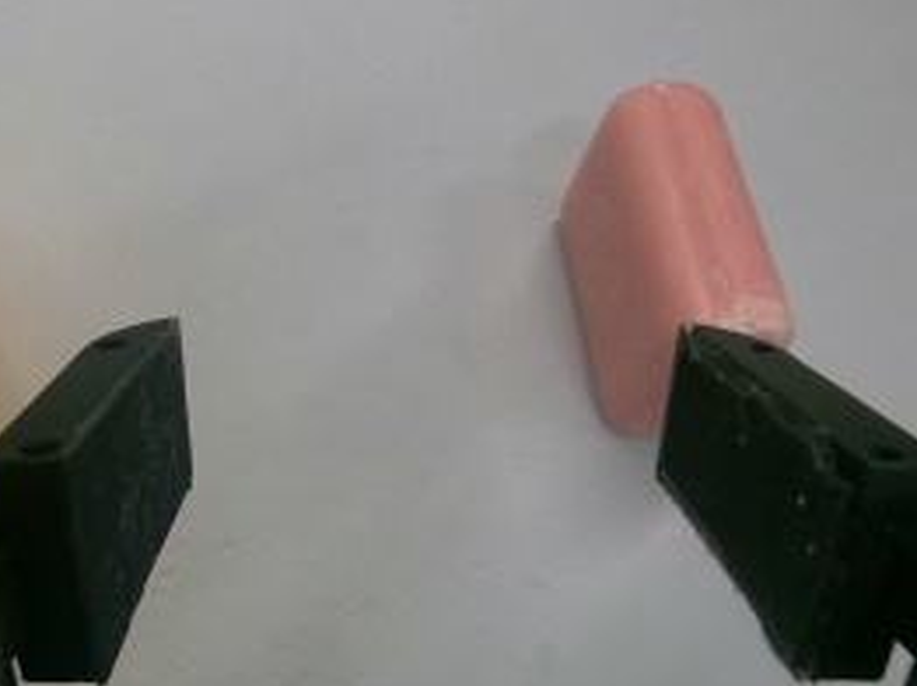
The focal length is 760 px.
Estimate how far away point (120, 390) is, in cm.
8.6
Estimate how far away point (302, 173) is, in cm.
23.6
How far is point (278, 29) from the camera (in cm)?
26.1
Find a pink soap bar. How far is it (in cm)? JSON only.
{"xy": [663, 236], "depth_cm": 17.3}
